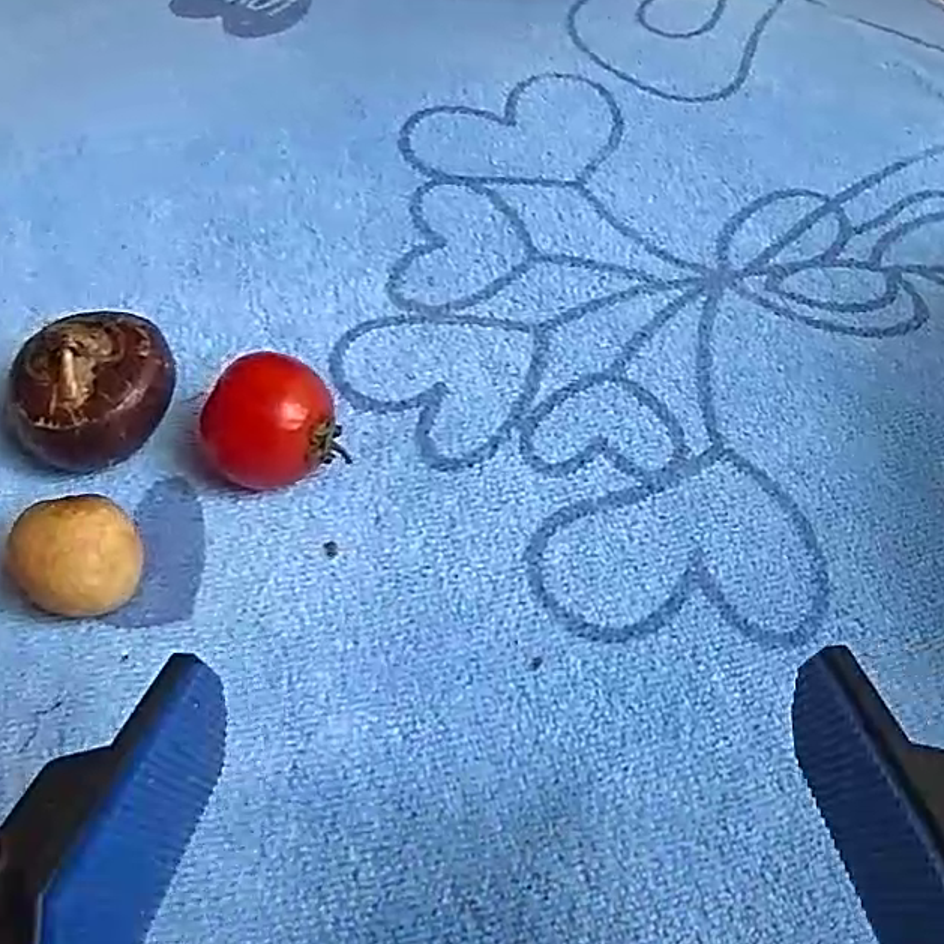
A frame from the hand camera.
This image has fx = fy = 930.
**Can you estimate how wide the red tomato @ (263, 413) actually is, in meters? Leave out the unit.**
0.029

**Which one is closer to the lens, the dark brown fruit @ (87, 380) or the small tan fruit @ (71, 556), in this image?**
small tan fruit

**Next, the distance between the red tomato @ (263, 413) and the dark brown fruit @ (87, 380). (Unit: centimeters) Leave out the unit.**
4.4

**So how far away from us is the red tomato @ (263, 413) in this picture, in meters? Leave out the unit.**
0.184

